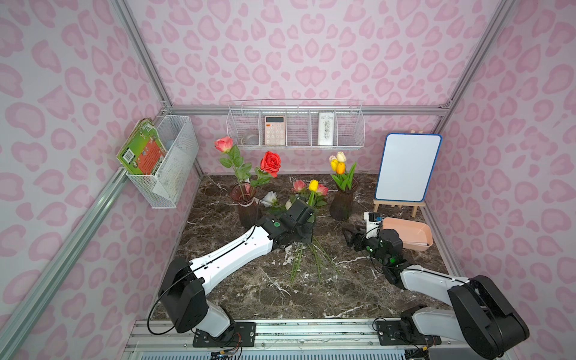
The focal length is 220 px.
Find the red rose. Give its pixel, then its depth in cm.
(270, 162), 73.8 cm
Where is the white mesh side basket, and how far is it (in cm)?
(163, 190), 74.0 cm
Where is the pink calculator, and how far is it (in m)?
(275, 127), 0.954 m
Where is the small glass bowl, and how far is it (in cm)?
(249, 140), 94.0 cm
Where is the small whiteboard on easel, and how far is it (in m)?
(404, 178), 0.961 m
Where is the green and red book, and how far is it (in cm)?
(142, 153), 72.9 cm
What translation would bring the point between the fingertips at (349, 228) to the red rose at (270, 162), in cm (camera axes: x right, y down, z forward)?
-29.2, -23.9, -14.3
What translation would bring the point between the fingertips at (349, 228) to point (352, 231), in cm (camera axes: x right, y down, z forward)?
-1.0, -0.1, -8.3
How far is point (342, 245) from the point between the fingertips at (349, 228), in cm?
11.7
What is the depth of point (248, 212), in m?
0.940
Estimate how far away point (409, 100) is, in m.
0.966
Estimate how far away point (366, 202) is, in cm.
110.5
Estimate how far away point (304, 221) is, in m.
0.625
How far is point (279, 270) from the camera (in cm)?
89.4
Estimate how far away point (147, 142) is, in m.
0.749
